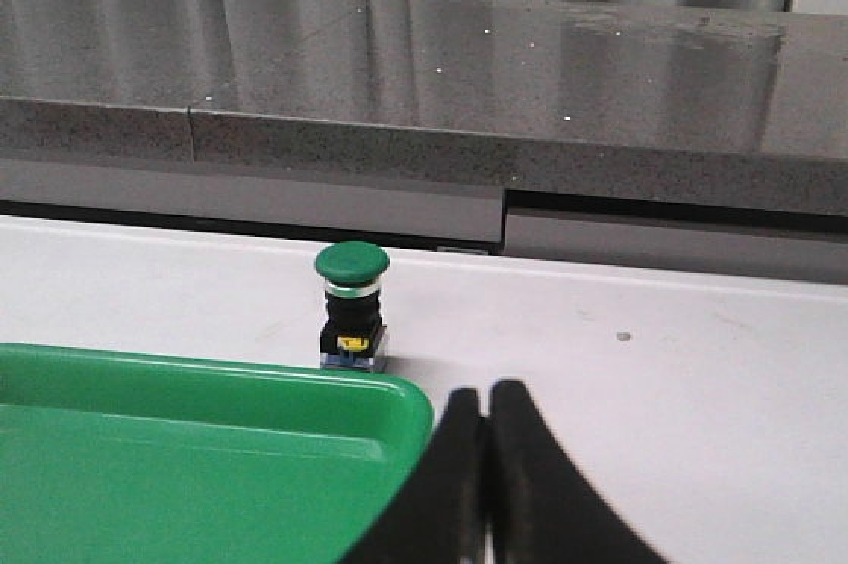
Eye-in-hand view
Operator: To push the green tray at (173, 485) off the farther of the photo's left and right edges, which side of it do I poke, right or left?
(1) right (2) left
Robot: (2)
Operator: Suppose the green button at (349, 263) stays put and the gripper edges left from the camera's view. Does the gap between them shrink?
(1) no (2) yes
Robot: (2)
